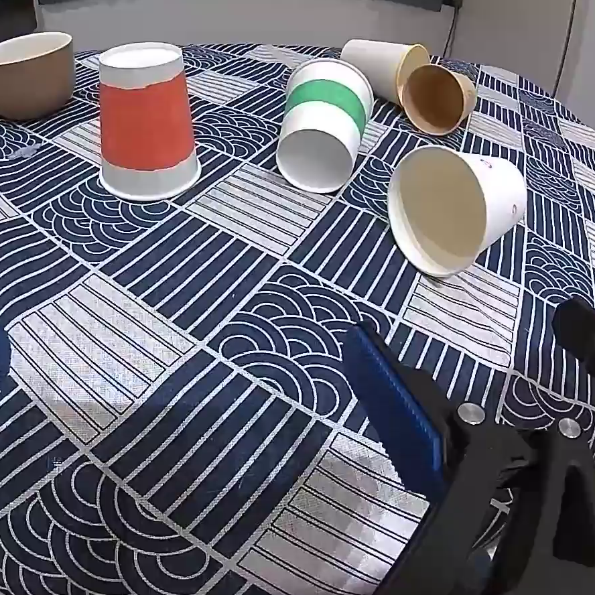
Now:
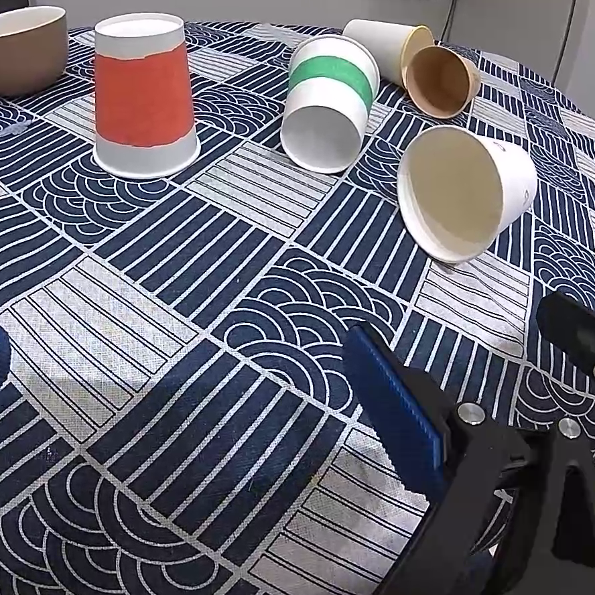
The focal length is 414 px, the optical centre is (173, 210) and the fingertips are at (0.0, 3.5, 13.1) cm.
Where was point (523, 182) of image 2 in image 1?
[510, 198]
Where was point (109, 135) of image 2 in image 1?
[114, 160]
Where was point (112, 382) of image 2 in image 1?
[115, 389]
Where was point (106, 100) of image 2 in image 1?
[111, 127]
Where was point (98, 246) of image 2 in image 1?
[104, 264]
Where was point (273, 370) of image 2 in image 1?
[264, 378]
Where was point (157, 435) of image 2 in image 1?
[155, 438]
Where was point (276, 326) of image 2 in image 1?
[268, 338]
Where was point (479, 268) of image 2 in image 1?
[468, 281]
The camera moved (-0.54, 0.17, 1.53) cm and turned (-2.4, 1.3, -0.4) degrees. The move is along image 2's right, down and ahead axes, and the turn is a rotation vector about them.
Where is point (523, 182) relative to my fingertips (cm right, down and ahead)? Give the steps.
In image 1: (510, 198)
Lens distortion: too large to triangulate
Estimated depth ≈ 17.6 cm
Right of the camera ≈ 20.4 cm
Down from the camera ≈ -1.6 cm
Offset = (right, down, depth) - fingertips = (20.4, -1.6, 17.6) - (0.0, 3.5, 13.1) = (20.4, -5.1, 4.5) cm
Between the fingers? no
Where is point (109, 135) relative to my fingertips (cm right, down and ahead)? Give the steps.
In image 1: (114, 160)
Lens distortion: small
Corrected for the turn = (114, 160) rotated by (2.4, -1.3, 0.4) degrees = (104, 142)
Parallax in y = 142 - 135 = 7 px, too small to triangulate
Estimated depth ≈ 25.0 cm
Right of the camera = (x - centre x) * depth / focal length = (109 - 173) * 25.0 / 414 = -3.9 cm
Down from the camera = (y - centre y) * depth / focal length = (135 - 210) * 25.0 / 414 = -4.5 cm
Offset = (right, down, depth) - fingertips = (-3.9, -4.5, 25.0) - (0.0, 3.5, 13.1) = (-3.9, -8.0, 11.9) cm
Between the fingers? no
